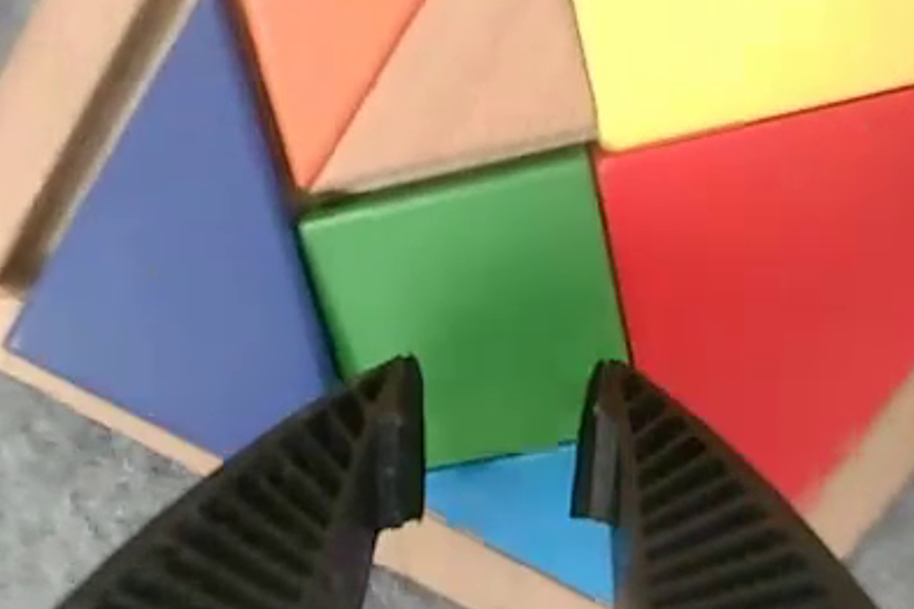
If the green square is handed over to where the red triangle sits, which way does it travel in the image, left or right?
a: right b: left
a: right
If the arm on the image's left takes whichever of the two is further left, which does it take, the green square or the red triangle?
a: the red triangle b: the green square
b: the green square
